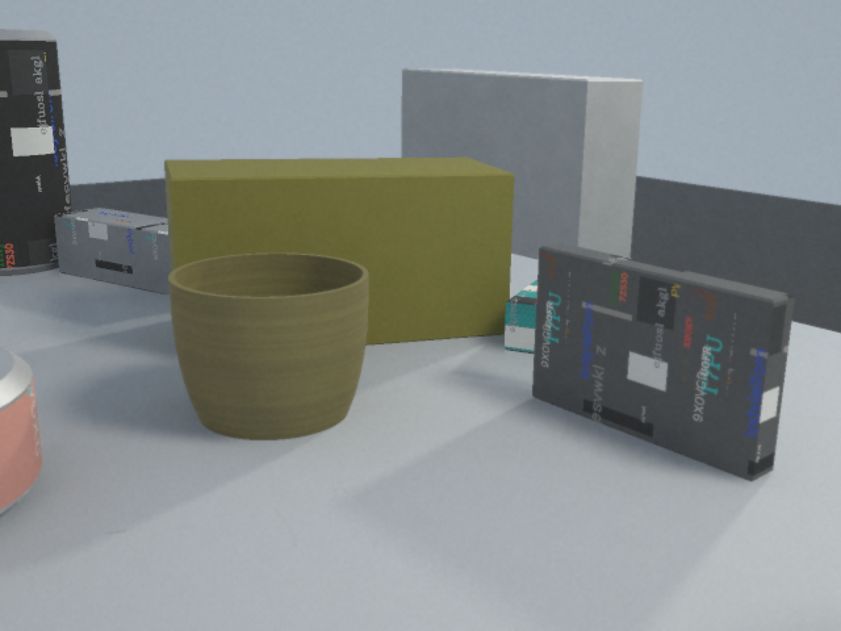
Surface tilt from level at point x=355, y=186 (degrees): 90
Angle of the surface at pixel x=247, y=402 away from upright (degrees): 12
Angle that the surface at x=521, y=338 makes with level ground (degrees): 90
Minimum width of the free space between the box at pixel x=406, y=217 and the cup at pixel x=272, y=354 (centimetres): 3.1
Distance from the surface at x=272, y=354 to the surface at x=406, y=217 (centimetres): 11.7
